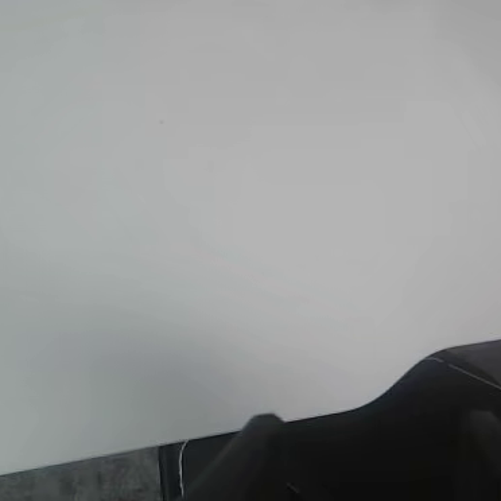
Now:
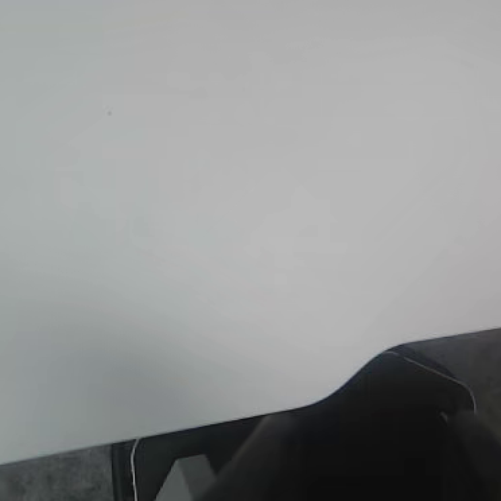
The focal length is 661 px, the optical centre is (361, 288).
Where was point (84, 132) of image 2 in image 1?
[134, 145]
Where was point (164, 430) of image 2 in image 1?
[211, 434]
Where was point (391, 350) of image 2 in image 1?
[433, 356]
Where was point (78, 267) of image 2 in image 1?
[129, 275]
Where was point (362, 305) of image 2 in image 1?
[404, 311]
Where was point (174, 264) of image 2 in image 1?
[220, 272]
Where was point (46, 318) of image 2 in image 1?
[99, 324]
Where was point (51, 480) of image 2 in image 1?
[101, 480]
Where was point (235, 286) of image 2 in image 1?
[278, 292]
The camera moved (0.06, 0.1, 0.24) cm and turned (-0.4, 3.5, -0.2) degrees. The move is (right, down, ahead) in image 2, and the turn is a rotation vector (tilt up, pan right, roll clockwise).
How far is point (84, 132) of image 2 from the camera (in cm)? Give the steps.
Same point in image 1: (134, 145)
Lens distortion: small
With the camera's turn undone = (134, 145) rotated by (0.4, -3.5, 0.2) degrees = (88, 136)
Disparity in x = 88 - 84 = 4 px, too small to triangulate
Estimated depth ≈ 31.3 cm
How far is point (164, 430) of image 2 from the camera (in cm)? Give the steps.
Same point in image 1: (211, 434)
Lens distortion: small
With the camera's turn undone = (211, 434) rotated by (0.4, -3.5, 0.2) degrees = (168, 431)
Disparity in x = 168 - 164 = 4 px, too small to triangulate
Estimated depth ≈ 32.8 cm
